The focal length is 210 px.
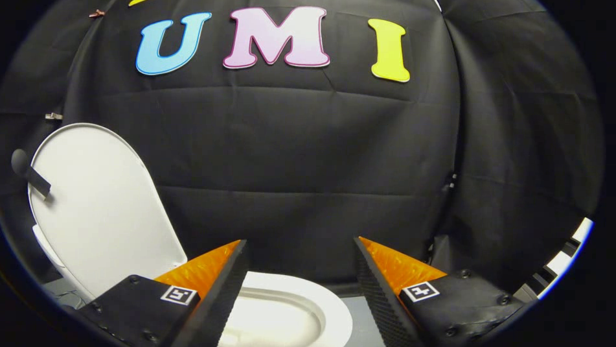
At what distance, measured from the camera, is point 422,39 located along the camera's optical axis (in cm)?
63.9

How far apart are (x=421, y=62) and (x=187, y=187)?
106.6cm

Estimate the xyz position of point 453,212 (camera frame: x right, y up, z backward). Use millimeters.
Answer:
(664, -217, -792)

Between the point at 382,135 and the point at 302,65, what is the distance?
39.6cm

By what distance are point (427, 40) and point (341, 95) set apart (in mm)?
548

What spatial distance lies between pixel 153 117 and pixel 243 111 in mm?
352

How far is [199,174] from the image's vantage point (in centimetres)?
66.8

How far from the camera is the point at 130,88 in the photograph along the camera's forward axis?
1.800ft

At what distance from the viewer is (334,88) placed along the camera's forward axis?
0.66m

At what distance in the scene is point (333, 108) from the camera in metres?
0.68

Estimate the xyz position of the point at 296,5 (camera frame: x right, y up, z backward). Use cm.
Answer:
(-3.5, 73.4, -56.5)

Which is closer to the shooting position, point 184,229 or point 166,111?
point 166,111

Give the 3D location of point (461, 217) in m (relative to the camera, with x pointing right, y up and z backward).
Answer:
(0.678, -0.238, -0.744)

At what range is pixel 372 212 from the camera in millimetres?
779

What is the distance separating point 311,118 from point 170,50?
637mm

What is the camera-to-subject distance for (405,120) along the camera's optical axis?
0.71m

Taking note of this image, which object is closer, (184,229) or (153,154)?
(153,154)

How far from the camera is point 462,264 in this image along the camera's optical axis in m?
0.70

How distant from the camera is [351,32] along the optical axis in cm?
61.5

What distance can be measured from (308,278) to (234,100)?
86.1 cm
